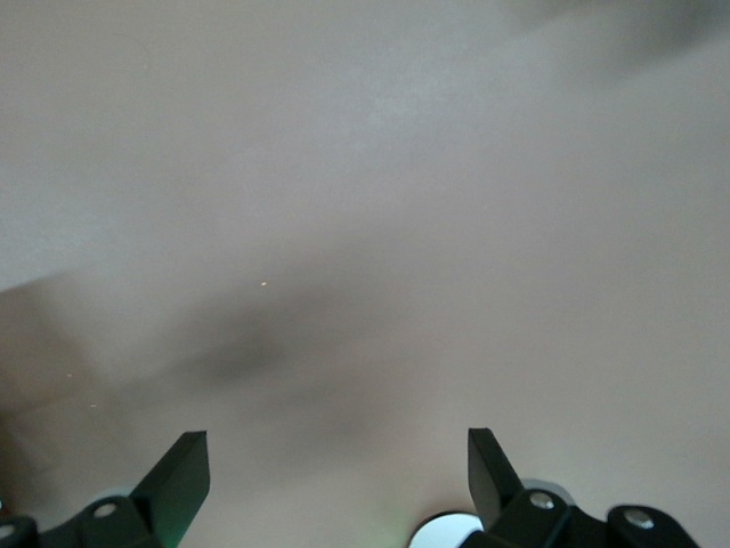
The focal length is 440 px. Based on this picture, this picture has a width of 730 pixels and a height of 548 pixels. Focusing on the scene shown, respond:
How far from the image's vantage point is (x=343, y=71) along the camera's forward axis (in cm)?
53.3

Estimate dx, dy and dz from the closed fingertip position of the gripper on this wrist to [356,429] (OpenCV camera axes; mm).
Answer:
(-6, 169, 491)

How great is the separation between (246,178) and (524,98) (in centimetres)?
36.1

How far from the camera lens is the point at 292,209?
0.572 m

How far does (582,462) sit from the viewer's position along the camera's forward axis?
67.9 cm

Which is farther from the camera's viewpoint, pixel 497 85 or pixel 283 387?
pixel 283 387

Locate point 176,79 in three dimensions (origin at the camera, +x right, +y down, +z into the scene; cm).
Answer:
(-23.2, -23.8, 53.0)

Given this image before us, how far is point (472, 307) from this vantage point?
2.007 feet

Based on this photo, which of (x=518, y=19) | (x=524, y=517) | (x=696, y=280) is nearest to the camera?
(x=524, y=517)

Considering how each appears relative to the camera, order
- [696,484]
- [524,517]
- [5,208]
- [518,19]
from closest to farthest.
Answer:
[524,517]
[518,19]
[5,208]
[696,484]

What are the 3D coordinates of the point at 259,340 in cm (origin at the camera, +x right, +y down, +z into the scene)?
(-15.1, 9.1, 61.6)

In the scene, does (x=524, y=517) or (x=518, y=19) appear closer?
(x=524, y=517)

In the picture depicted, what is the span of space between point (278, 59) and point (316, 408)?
468 mm

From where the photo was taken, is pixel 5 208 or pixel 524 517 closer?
pixel 524 517

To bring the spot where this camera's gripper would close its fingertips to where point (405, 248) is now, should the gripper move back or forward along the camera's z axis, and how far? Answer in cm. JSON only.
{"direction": "forward", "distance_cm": 42.5}

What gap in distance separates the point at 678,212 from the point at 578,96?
0.210m

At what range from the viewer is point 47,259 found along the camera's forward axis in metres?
0.579

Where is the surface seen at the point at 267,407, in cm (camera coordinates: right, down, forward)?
(-14.6, 19.1, 64.1)

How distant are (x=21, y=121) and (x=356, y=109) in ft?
1.350

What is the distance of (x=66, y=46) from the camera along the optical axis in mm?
518

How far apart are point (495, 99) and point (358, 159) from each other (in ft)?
0.606

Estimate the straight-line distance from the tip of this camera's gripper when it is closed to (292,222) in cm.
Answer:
44.1

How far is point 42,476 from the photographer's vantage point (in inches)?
25.94

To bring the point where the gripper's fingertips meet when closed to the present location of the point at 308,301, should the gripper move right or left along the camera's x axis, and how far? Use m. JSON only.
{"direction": "left", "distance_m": 0.070}

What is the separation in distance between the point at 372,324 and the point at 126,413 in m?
0.383

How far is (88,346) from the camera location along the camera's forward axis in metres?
0.610

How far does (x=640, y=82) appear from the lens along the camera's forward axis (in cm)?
54.3
